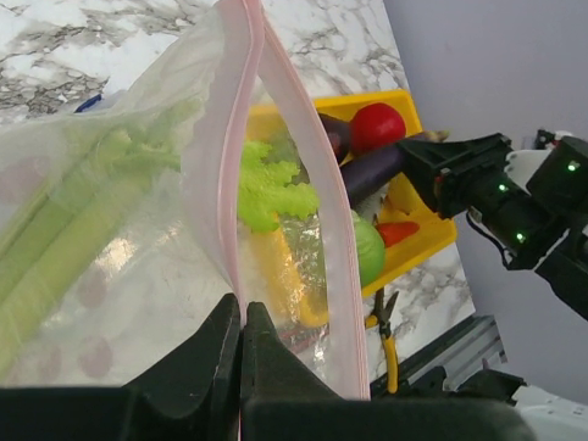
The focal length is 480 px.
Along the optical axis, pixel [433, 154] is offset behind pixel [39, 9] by fifteen centimetres.
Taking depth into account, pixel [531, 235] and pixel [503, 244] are four centimetres apart.
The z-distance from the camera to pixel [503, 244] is fifty-four centimetres.
